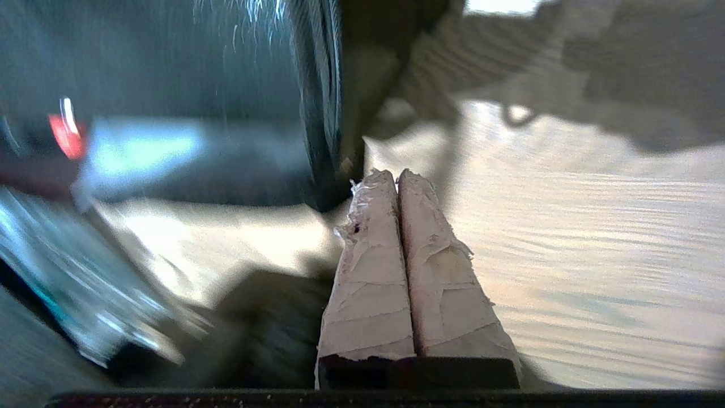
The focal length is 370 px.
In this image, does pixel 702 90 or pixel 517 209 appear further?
pixel 517 209

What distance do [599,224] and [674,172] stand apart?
0.212 ft

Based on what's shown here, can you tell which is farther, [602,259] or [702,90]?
[602,259]

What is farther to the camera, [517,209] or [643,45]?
[517,209]

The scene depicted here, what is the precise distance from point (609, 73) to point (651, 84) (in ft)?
0.089

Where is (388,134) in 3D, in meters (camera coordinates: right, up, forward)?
(0.021, 0.062, 0.317)

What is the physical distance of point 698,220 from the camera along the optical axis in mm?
279

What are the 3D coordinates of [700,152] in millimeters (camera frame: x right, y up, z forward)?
(235, 37, 252)

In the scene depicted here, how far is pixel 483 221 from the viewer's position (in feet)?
1.119

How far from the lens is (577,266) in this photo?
0.338 metres

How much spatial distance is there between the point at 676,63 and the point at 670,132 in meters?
0.048

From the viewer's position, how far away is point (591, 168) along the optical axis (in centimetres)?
28.1

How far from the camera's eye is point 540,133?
277 mm

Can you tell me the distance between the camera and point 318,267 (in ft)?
1.496

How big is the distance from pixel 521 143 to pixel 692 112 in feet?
0.348

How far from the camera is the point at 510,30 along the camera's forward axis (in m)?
0.245

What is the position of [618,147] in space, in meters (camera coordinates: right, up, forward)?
(0.187, 0.043, 0.266)

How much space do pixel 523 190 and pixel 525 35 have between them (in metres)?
0.123

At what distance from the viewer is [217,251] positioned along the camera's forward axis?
0.507m

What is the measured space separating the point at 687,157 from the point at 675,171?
12 mm

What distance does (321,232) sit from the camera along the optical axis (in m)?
0.419
